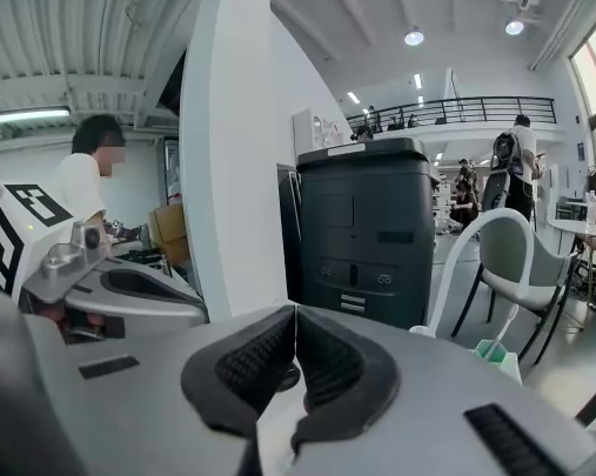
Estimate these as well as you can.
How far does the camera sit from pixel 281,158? 5.8 feet
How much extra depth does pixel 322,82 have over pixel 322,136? 1.2 feet
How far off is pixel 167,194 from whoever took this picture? 5.5 feet
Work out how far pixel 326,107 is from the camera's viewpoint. 8.0 feet
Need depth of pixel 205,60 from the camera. 1.1 feet
